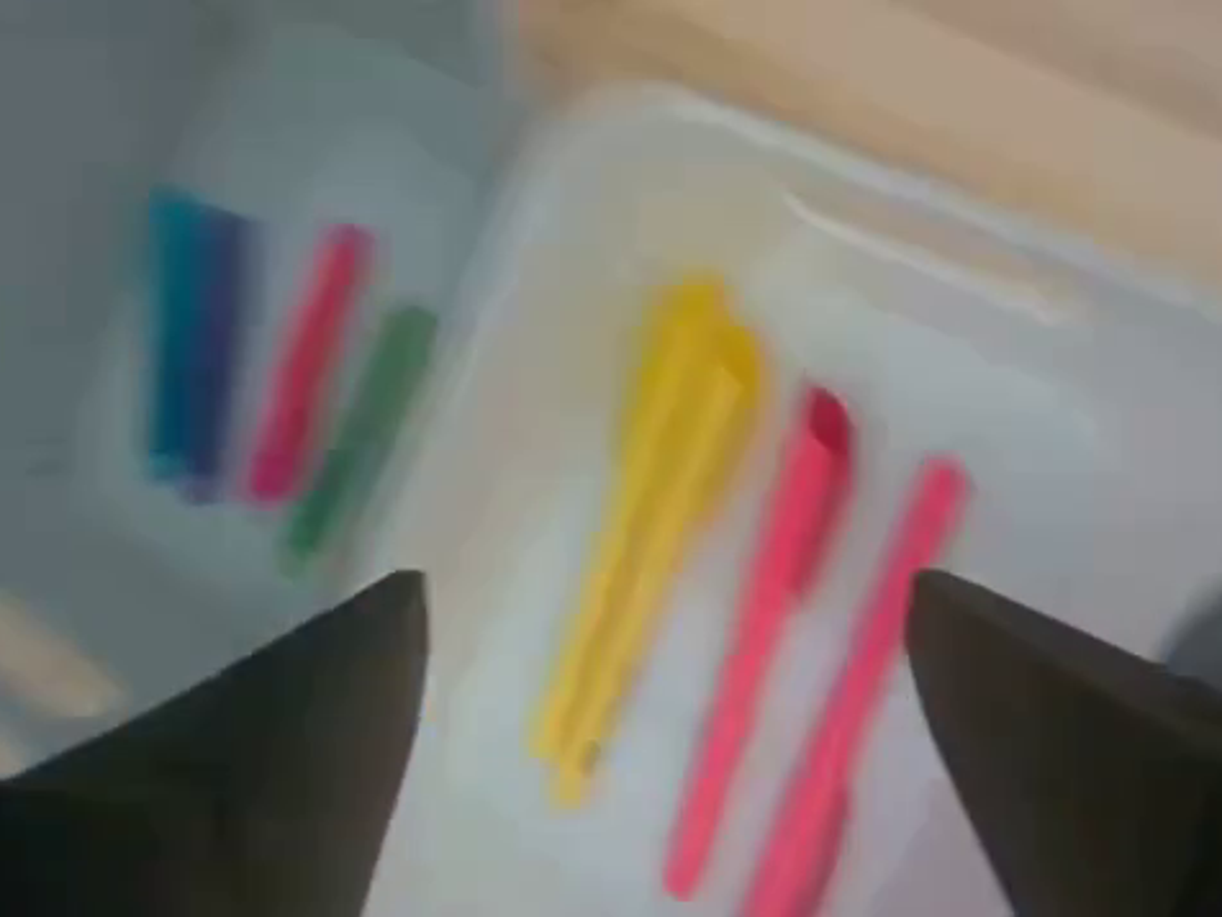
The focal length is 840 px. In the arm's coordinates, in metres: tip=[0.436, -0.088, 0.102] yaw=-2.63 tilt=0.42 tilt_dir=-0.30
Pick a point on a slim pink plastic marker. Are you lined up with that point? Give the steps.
Slim pink plastic marker: pixel (809, 494)
Going straight down, the gripper lands at: (764, 515)
Offset right in the image ≈ 0.011 m
Offset up in the image ≈ 0.006 m
Image right, in the arm's axes = (cos(yaw), sin(yaw)) = (cos(-2.63), sin(-2.63)) = (-0.872, -0.490)
Image up, in the arm's axes = (-sin(yaw), cos(yaw)) = (0.490, -0.872)
Move = offset right × image right + offset up × image up = 0.011 × (-0.872, -0.490) + 0.006 × (0.490, -0.872) = (-0.007, -0.011) m
New position = tip + move = (0.436, -0.088) + (-0.007, -0.011) = (0.429, -0.099) m
Distance to move = √((-0.007)² + (-0.011)²) = 0.013 m
Lined up (within 0.02 m)? 0.013 < 0.02, so yes
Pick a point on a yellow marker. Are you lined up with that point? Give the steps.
Yellow marker: pixel (712, 422)
Going straight down, the gripper lands at: (764, 515)
Offset right in the image ≈ -0.013 m
Offset up in the image ≈ 0.024 m
Image right, in the arm's axes = (cos(yaw), sin(yaw)) = (cos(-2.63), sin(-2.63)) = (-0.872, -0.490)
Image up, in the arm's axes = (-sin(yaw), cos(yaw)) = (0.490, -0.872)
Move = offset right × image right + offset up × image up = -0.013 × (-0.872, -0.490) + 0.024 × (0.490, -0.872) = (0.023, -0.015) m
New position = tip + move = (0.436, -0.088) + (0.023, -0.015) = (0.459, -0.103) m
Distance to move = √(0.023² + (-0.015)²) = 0.027 m
Lined up (within 0.02 m)? 0.027 ≥ 0.02, so no
